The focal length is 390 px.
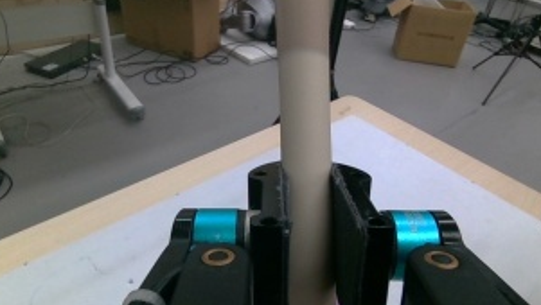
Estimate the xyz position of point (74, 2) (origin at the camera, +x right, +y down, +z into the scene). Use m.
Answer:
(-0.877, -0.670, 1.778)

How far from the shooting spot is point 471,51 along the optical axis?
303.4cm

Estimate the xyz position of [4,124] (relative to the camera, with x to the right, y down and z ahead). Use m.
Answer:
(-1.173, -0.122, 1.713)

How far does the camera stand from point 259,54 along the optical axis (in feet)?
8.17

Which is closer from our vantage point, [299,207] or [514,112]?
[299,207]

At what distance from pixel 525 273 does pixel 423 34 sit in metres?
2.43

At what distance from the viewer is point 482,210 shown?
0.58m

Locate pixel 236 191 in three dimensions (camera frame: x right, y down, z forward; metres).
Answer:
(-0.049, 0.057, 0.565)

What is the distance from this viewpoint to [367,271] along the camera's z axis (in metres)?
0.08

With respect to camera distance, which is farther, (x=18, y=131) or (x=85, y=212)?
(x=18, y=131)

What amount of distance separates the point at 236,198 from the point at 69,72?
1970 millimetres

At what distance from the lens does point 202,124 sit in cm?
185.9

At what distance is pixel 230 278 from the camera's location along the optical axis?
0.205ft

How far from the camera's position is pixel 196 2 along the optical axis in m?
2.22

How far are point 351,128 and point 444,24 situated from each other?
221.2 centimetres

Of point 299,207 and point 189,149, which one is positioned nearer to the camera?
point 299,207

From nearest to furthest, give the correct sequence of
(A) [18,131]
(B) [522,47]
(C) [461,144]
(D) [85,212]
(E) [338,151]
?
(D) [85,212] < (E) [338,151] < (A) [18,131] < (C) [461,144] < (B) [522,47]

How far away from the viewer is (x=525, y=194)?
2.123 feet

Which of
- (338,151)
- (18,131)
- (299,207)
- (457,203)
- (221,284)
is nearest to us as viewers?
(221,284)

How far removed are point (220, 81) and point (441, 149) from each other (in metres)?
1.66

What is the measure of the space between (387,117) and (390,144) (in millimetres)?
127

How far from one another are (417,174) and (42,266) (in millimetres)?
550

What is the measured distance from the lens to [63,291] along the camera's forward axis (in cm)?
40.9
